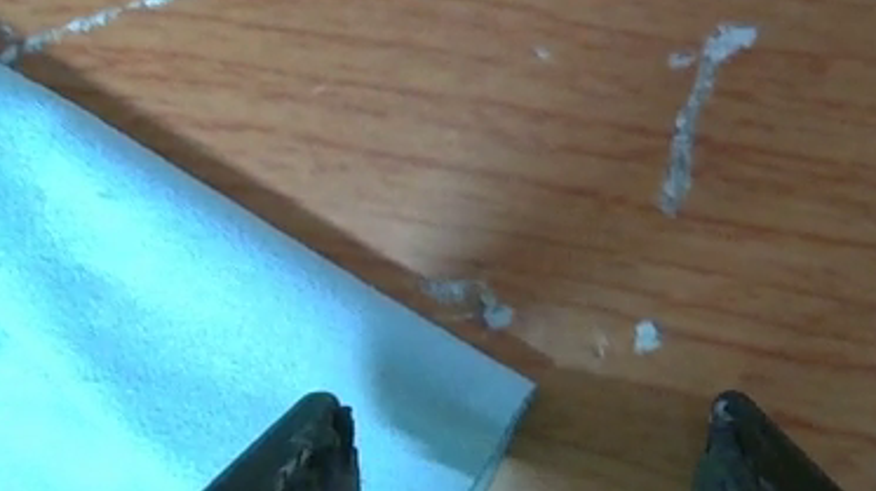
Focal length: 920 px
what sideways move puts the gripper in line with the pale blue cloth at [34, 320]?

6.1 cm left

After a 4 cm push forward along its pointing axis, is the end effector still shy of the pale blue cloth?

no

